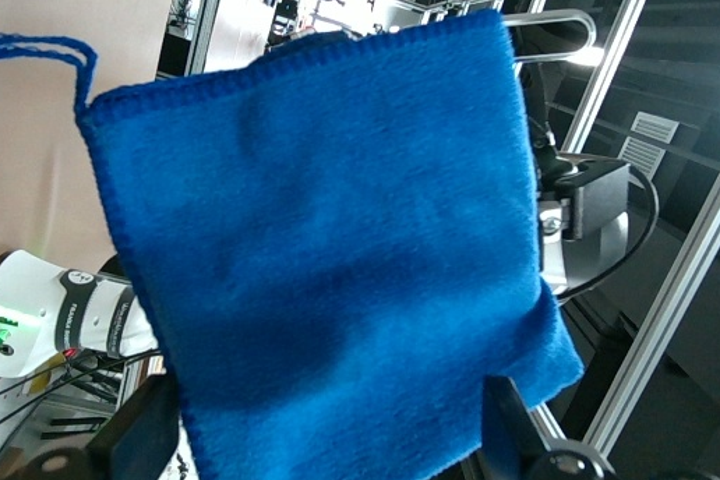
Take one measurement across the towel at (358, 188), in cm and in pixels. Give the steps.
Actual size ≈ 14.4 cm
Edges: (138, 294), (522, 109)
Size in the image = √((522 - 138)² + (294 - 109)²) = 426 px
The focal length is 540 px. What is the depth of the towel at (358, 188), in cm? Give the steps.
Depth = focal length × actual size / size in the image = 540 × 14.4 / 426 = 18.3 cm
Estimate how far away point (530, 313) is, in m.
0.20
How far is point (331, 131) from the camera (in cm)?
17.0
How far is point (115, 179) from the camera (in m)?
0.15
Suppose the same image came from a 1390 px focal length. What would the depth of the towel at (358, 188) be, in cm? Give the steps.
Depth = focal length × actual size / size in the image = 1390 × 14.4 / 426 = 47.0 cm
